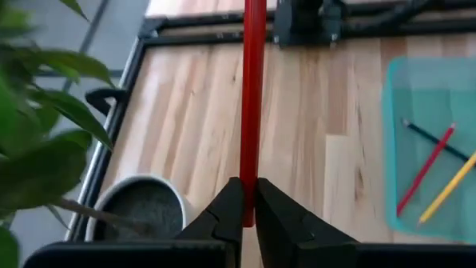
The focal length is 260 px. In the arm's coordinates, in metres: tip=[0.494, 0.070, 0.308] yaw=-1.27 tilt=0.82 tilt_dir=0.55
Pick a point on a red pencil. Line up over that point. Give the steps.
Red pencil: at (439, 147)
Going straight down, the gripper lands at: (290, 244)
Error right in the image ~ 0.233 m
Error up in the image ~ 0.130 m
Image right, in the arm's axes = (cos(yaw), sin(yaw)) = (cos(-1.27), sin(-1.27)) = (0.296, -0.955)
Image up, in the arm's axes = (-sin(yaw), cos(yaw)) = (0.955, 0.296)
Move = error right * image right + error up * image up = 0.233 * (0.296, -0.955) + 0.130 * (0.955, 0.296) = (0.193, -0.184) m
Goal = tip + move = (0.494, 0.070) + (0.193, -0.184) = (0.687, -0.114) m
Distance to move = sqrt(0.193**2 + (-0.184)**2) = 0.267 m
Already lined up (within 0.02 m)? 0.267 >= 0.02, so no
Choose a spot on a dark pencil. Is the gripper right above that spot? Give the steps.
Dark pencil: at (407, 123)
Going straight down, the gripper lands at: (290, 244)
Error right in the image ~ 0.200 m
Error up in the image ~ 0.173 m
Image right, in the arm's axes = (cos(yaw), sin(yaw)) = (cos(-1.27), sin(-1.27)) = (0.296, -0.955)
Image up, in the arm's axes = (-sin(yaw), cos(yaw)) = (0.955, 0.296)
Move = error right * image right + error up * image up = 0.200 * (0.296, -0.955) + 0.173 * (0.955, 0.296) = (0.224, -0.140) m
Goal = tip + move = (0.494, 0.070) + (0.224, -0.140) = (0.718, -0.070) m
Distance to move = sqrt(0.224**2 + (-0.140)**2) = 0.264 m
Lined up (within 0.02 m)? 0.264 >= 0.02, so no
